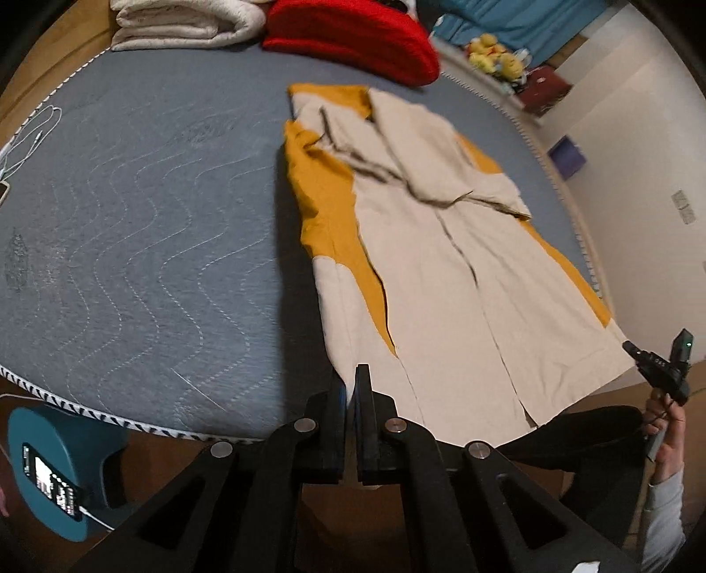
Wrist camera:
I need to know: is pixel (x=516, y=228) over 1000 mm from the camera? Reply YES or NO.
NO

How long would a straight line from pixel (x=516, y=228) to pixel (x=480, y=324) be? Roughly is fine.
approx. 303 mm

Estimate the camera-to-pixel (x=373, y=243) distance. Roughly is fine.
approx. 342 mm

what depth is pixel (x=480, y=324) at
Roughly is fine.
approx. 361 mm

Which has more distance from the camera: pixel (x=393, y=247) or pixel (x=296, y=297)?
pixel (x=393, y=247)

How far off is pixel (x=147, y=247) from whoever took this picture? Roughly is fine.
approx. 250 mm

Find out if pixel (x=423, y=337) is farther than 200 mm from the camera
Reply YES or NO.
YES

